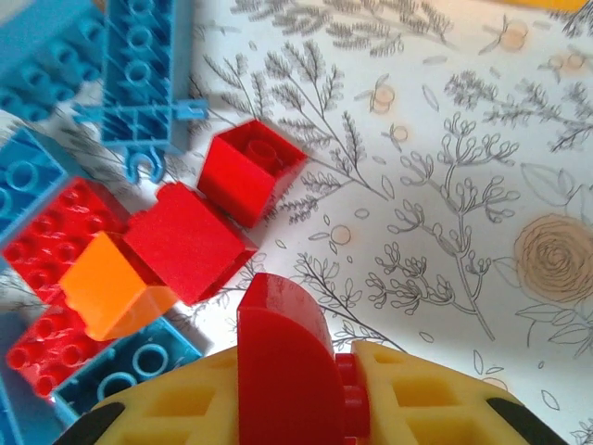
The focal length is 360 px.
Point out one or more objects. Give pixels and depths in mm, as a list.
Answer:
- red curved brick [283,357]: 68 mm

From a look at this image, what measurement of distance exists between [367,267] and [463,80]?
0.327ft

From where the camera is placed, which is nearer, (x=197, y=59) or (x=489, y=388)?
(x=489, y=388)

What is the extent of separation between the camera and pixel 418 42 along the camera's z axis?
173 mm

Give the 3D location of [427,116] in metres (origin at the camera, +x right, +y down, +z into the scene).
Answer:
(0.060, -0.050, 0.169)

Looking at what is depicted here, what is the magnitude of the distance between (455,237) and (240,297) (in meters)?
0.10

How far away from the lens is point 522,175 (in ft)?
0.54

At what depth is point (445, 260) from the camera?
163 millimetres

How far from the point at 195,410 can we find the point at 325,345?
2.9cm

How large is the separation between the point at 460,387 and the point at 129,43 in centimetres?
17.4

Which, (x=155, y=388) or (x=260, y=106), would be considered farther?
(x=260, y=106)

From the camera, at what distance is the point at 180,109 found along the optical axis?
0.15 meters

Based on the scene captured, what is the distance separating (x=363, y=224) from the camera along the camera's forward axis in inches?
6.54

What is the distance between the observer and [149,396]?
0.214 feet

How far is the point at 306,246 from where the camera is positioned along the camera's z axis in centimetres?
16.7

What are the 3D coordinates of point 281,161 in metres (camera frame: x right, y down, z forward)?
(-0.008, -0.026, 0.157)

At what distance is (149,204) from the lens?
0.17m

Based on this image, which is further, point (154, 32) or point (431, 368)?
point (154, 32)
